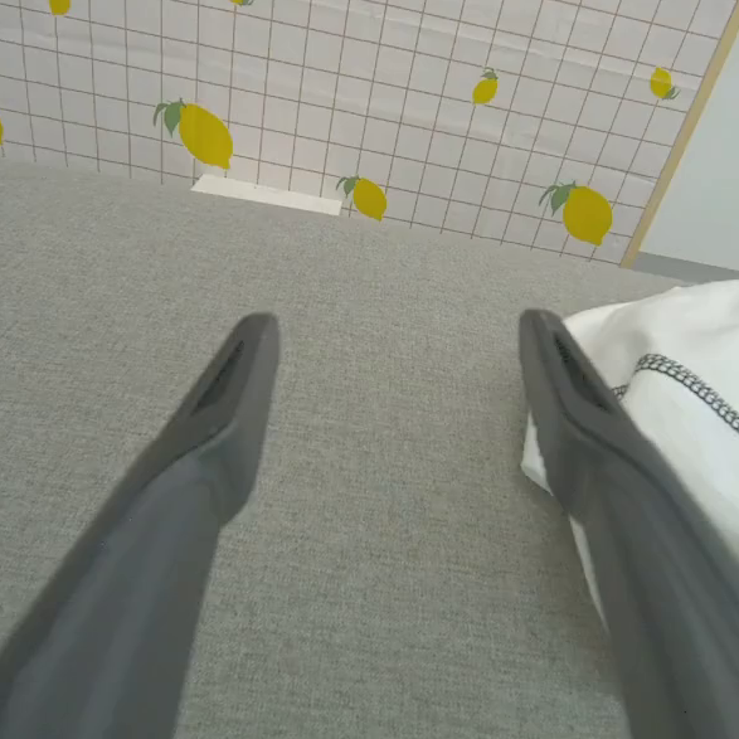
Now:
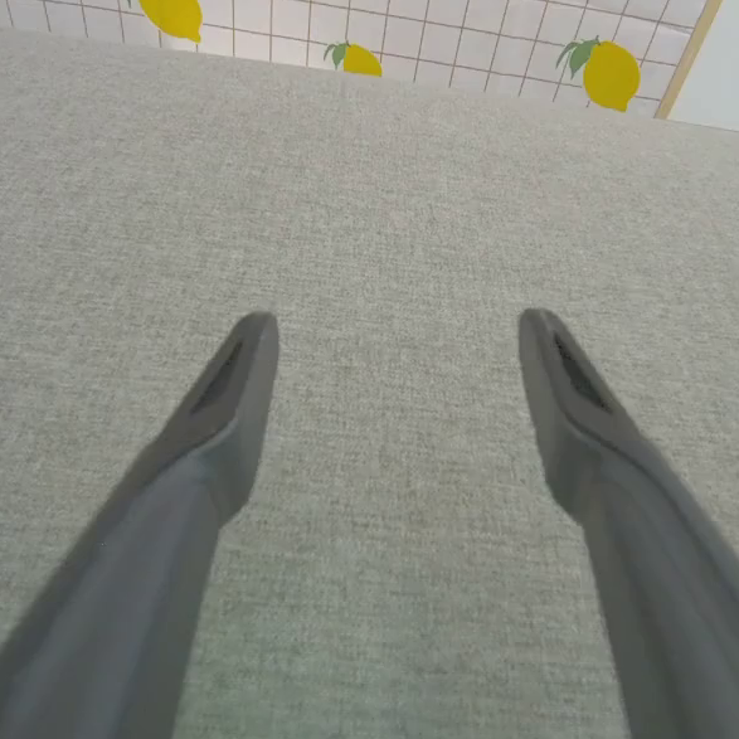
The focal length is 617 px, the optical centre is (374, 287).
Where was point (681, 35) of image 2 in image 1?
[647, 183]
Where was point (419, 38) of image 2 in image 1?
[420, 176]
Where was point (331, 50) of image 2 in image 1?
[343, 182]
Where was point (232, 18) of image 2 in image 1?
[259, 151]
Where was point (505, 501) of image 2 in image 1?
[472, 547]
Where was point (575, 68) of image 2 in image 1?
[556, 207]
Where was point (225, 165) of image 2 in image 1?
[276, 298]
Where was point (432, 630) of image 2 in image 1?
[420, 624]
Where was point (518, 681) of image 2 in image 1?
[475, 659]
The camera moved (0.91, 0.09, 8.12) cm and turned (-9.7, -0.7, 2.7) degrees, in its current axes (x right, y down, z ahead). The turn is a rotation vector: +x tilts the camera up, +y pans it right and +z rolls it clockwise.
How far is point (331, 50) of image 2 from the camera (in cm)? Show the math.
Same point in image 1: (343, 182)
Lens distortion: small
Corrected for the turn = (343, 182) rotated by (9.7, 0.7, -2.7) degrees = (342, 72)
Shift in y = 72 - 50 = 22 px
Pixels from centre = 72 - 287 = -215 px
Depth = (focal length × move down - pixels from centre × move ahead) / shift = (617 × 0.09 - (-215) × 8.12) / 22 = (55.53 - (-1745.8)) / 22 = 1801.33 / 22 = 81.9 cm
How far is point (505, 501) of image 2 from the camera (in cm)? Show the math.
Same point in image 1: (472, 547)
Lens distortion: small
Corrected for the turn = (472, 547) rotated by (9.7, 0.7, -2.7) degrees = (483, 427)
Shift in y = 427 - 501 = -74 px
Pixels from centre = 427 - 287 = 140 px
Depth = (focal length × move down - pixels from centre × move ahead) / shift = (617 × 0.09 - 140 × 8.12) / (-74) = (55.53 - 1136.8) / (-74) = -1081.27 / (-74) = 14.6 cm
